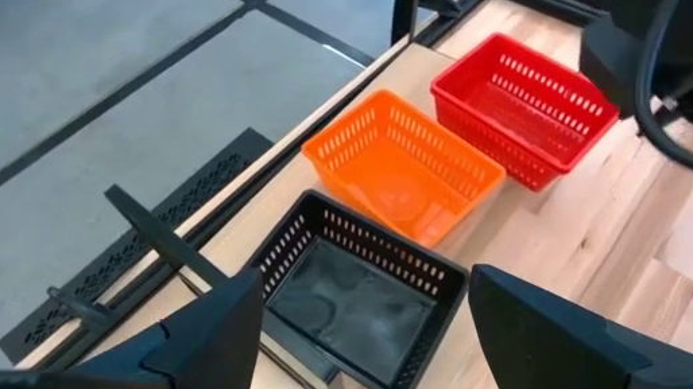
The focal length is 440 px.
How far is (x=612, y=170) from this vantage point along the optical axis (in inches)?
20.10

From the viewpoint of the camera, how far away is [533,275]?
0.443m

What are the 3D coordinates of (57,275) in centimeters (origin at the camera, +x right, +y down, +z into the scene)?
(-97.6, 27.2, 140.6)

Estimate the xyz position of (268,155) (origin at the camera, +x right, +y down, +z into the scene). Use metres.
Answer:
(-0.094, -0.047, 0.523)

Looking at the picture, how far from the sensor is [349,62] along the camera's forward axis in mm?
1911

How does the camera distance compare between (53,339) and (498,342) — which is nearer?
(498,342)

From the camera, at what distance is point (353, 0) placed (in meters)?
2.170

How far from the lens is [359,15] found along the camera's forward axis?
6.901 feet

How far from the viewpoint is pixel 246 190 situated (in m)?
0.493

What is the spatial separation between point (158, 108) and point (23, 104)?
64.7 centimetres

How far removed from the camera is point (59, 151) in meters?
1.710

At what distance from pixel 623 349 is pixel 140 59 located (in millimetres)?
2269

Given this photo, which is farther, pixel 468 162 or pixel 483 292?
pixel 468 162

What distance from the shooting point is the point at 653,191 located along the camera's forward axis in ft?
1.619

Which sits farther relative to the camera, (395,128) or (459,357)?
(395,128)

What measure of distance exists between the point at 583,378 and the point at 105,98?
7.042 feet

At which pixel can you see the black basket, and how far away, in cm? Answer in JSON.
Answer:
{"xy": [360, 294], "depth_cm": 39.4}

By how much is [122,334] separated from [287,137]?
0.285m
